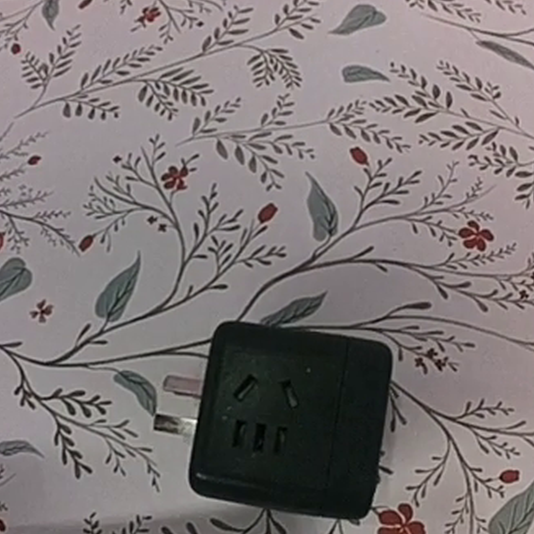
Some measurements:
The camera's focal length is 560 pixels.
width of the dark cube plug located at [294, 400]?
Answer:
5.6 centimeters
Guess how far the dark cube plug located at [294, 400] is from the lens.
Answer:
16.6 centimeters
